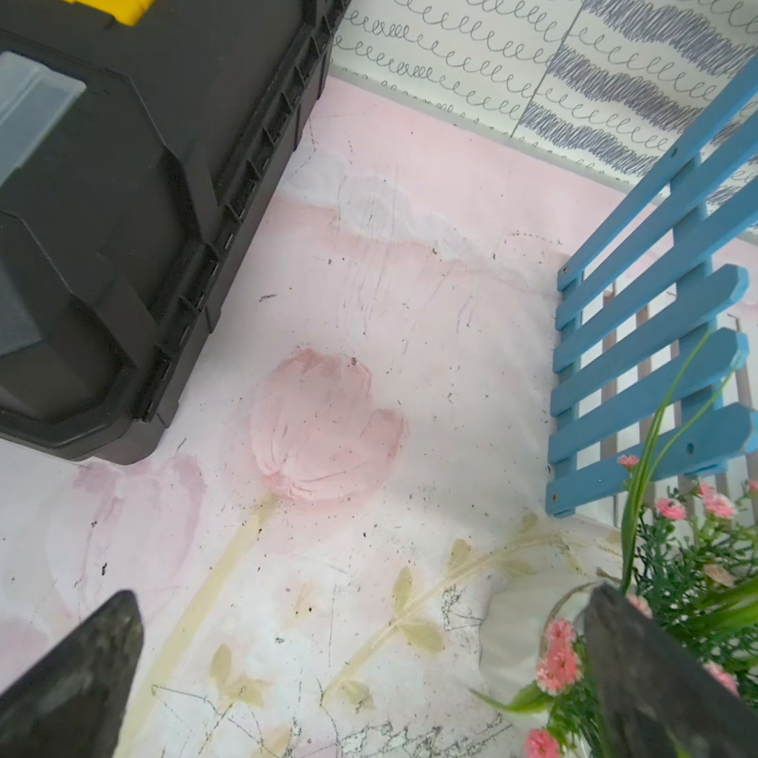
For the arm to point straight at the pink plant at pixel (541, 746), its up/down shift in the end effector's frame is 8 cm down.
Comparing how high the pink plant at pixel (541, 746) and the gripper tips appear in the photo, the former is lower.
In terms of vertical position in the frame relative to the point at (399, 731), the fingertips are further up.
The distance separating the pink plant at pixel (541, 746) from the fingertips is 10 cm.
